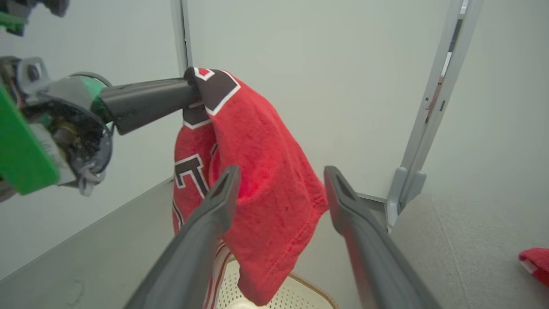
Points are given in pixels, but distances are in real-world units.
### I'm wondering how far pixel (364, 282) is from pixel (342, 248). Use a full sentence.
The distance from pixel (342, 248) to pixel (364, 282) is 74.6cm.

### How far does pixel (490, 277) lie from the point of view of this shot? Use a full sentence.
The image puts pixel (490, 277) at a depth of 27.0cm.

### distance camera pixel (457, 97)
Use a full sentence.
The distance from the camera to pixel (457, 97) comes out to 65.1cm.

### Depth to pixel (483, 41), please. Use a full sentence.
Pixel (483, 41) is at a depth of 57.8cm.

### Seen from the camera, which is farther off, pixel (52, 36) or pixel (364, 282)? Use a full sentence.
Of pixel (52, 36) and pixel (364, 282), the one with the larger depth is pixel (52, 36).

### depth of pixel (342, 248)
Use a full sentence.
Pixel (342, 248) sits 71.8cm from the camera.

